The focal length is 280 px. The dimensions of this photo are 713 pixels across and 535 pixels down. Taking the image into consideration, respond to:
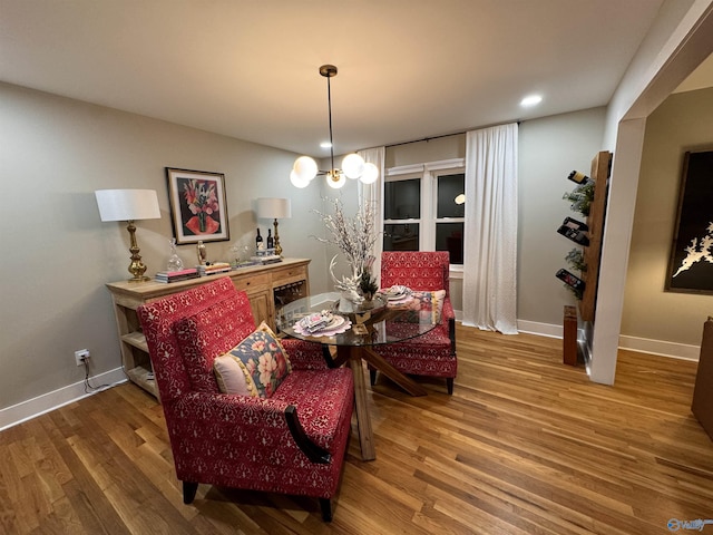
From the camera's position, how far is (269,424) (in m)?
1.22

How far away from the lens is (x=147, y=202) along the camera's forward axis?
228 centimetres

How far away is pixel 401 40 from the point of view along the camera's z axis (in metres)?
1.63

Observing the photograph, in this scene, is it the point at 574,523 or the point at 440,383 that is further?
the point at 440,383

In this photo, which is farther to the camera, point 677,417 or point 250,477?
point 677,417

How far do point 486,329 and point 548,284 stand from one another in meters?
0.86

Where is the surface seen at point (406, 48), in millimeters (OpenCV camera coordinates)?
(300, -1323, 1703)

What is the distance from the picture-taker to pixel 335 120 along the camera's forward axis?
2904 millimetres

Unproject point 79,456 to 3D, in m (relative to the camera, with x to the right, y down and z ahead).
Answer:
(-1.71, 1.17, 1.75)

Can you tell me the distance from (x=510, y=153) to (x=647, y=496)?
2.95 metres

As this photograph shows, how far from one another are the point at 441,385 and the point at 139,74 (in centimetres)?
318

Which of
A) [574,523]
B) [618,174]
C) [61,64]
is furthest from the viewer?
[618,174]

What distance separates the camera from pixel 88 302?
237 centimetres

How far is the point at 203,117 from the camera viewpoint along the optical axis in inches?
105

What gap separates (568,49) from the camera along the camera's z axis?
175 centimetres

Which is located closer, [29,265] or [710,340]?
[710,340]

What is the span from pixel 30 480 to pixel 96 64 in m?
2.47

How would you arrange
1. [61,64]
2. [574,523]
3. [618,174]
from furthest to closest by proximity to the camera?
[618,174] > [61,64] > [574,523]

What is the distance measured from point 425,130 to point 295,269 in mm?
2287

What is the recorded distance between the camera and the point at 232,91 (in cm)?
218

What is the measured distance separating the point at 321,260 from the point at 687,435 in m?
4.13

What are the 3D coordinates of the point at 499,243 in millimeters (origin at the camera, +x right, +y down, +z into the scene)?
(1668, -279, 3285)

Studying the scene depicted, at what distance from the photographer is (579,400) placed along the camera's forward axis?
211 cm
